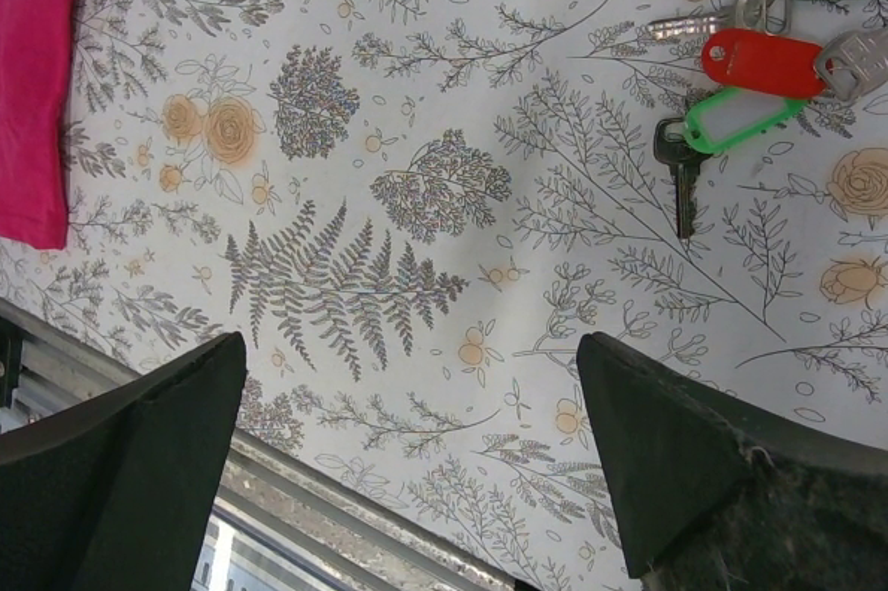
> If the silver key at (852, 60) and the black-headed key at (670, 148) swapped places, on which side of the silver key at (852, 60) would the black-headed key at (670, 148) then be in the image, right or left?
right
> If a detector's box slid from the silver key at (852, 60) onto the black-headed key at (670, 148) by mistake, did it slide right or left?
left
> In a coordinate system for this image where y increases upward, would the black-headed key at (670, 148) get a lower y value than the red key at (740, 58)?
yes
